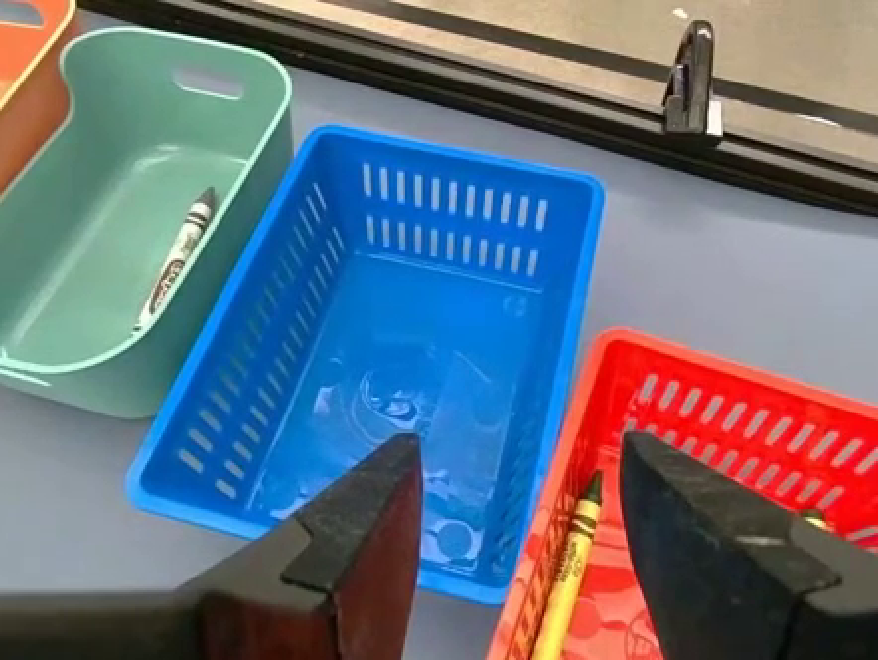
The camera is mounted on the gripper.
Of the green tray at (24, 307) and the yellow crayon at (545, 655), which is closer to the fingertips on the gripper?
Answer: yellow crayon
Identify which of the red basket at (829, 454) and the blue basket at (392, 329) is farther from the gripper's fingertips.
Answer: blue basket
